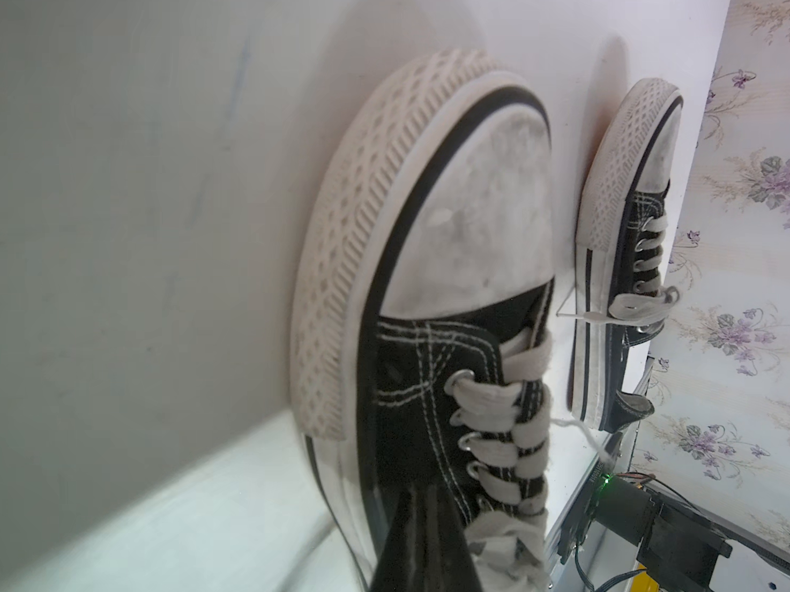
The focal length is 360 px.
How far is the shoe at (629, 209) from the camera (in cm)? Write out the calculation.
Actual size ~ 24.5 cm
Edge pixels: (621, 428), (634, 86)
Size in the image = sqrt((634 - 621)**2 + (428 - 86)**2) = 342 px
Distance from the camera = focal length * actual size / size in the image = 360 * 24.5 / 342 = 25.8 cm
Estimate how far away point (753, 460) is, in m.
0.650
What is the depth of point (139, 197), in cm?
6.6
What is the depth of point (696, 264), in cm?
62.1
